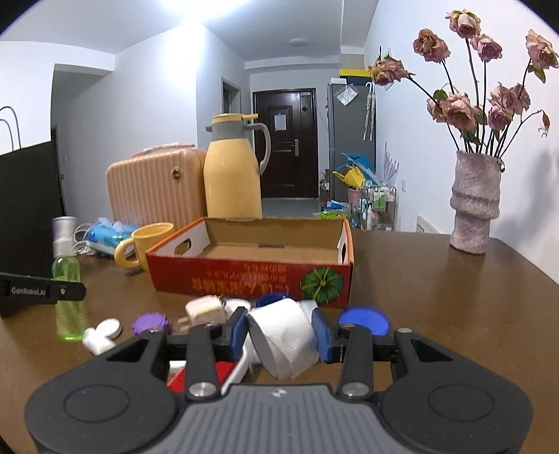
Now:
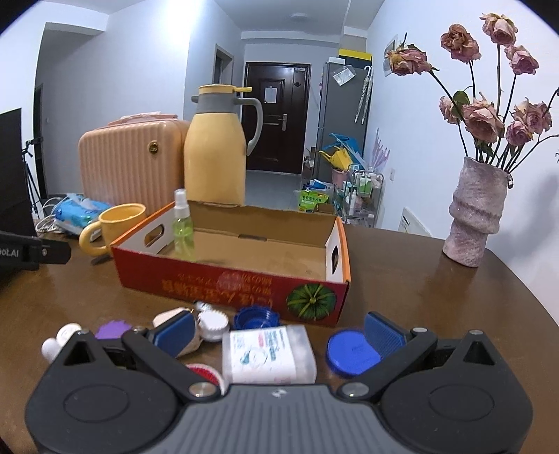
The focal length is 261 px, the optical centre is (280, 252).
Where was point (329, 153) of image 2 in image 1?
[342, 173]
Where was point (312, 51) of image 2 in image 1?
[314, 74]
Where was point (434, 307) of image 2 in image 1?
[440, 288]
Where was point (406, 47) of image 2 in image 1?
[383, 59]
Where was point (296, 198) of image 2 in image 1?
hidden
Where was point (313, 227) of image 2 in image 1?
[324, 232]
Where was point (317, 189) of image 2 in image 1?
[335, 210]
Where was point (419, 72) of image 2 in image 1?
[399, 80]
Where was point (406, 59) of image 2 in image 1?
[383, 70]
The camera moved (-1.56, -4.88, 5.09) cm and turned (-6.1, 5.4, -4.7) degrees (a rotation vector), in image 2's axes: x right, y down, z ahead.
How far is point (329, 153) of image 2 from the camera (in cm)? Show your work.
Match in image 1: (342, 173)
Lens distortion: too large to triangulate
Estimated depth ≈ 266.7 cm
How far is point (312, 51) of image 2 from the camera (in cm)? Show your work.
Match in image 1: (314, 74)
Lens distortion: too large to triangulate
Estimated depth ≈ 347.1 cm
